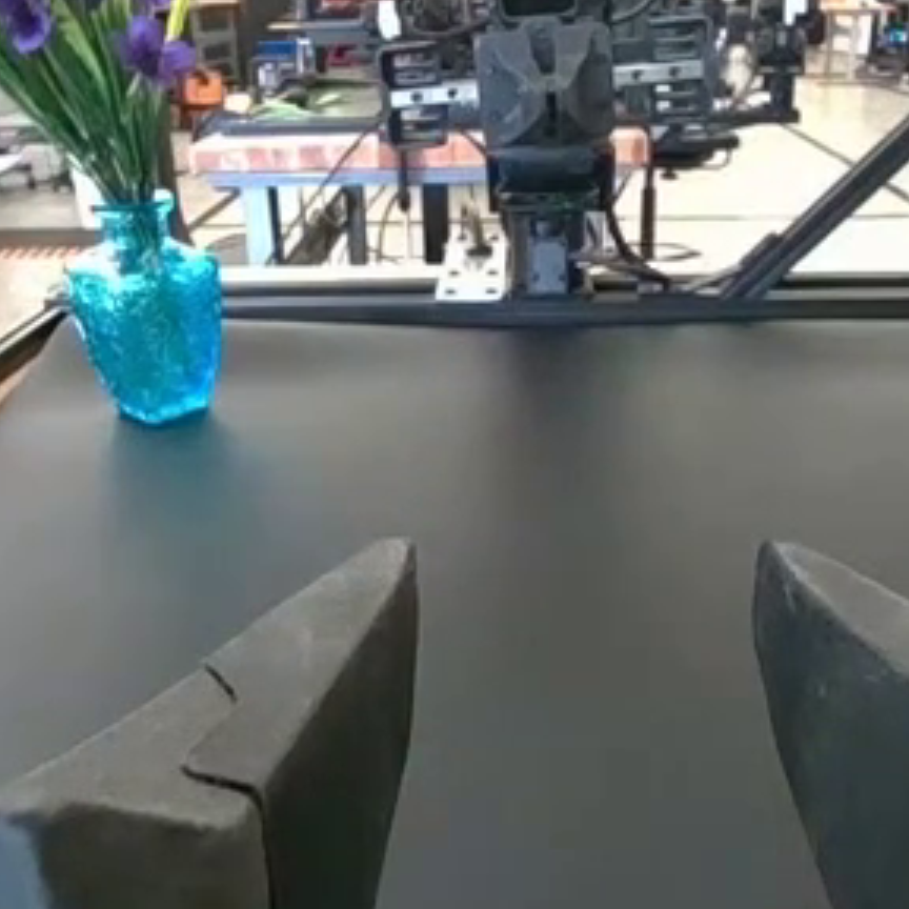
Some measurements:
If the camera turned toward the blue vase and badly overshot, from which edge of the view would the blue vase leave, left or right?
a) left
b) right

b) right

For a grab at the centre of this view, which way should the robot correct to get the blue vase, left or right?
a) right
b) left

b) left

